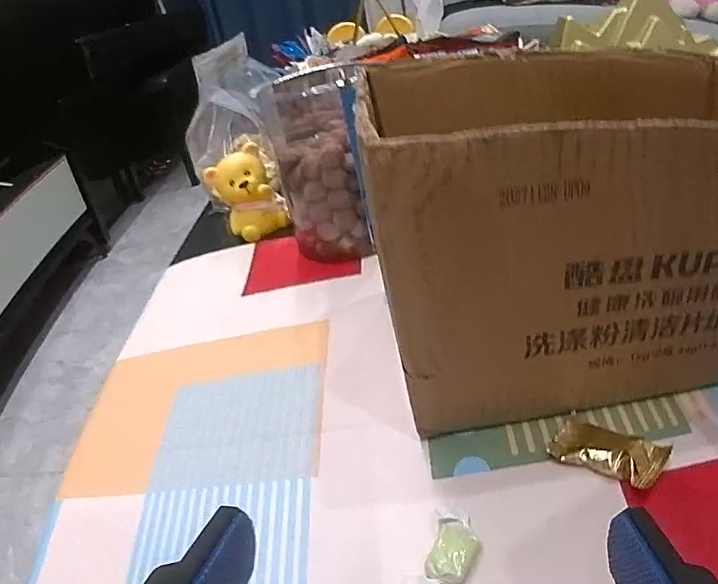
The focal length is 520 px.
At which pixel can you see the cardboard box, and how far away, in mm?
(605, 274), 186 mm

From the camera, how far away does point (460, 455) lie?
0.236 meters

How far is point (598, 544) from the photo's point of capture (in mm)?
180

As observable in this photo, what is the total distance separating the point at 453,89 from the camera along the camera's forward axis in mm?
283

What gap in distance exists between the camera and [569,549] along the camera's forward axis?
0.596ft

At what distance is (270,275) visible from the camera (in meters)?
0.416

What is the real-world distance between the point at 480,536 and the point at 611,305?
11.4 cm

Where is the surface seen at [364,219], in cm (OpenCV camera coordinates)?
(0.3, -5.5, 39.5)

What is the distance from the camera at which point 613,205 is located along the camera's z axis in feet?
0.550

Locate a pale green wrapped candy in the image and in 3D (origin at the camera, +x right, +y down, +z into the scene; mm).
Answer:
[453,553], at (36, 104, 185)

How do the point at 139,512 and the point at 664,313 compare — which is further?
the point at 139,512

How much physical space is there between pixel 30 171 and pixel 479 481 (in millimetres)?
1721

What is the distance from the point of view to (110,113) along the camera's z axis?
175.4cm

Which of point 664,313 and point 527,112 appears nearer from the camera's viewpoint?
point 664,313

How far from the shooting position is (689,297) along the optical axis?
0.627 feet

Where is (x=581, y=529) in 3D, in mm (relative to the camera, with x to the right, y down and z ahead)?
(93, 100, 187)

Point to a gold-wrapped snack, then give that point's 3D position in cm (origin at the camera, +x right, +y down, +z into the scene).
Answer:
[609, 455], at (11.3, 7.2, 20.6)

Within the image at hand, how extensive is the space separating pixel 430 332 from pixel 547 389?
69 mm

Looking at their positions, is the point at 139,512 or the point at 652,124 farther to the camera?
the point at 139,512

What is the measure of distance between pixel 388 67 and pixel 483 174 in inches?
5.81
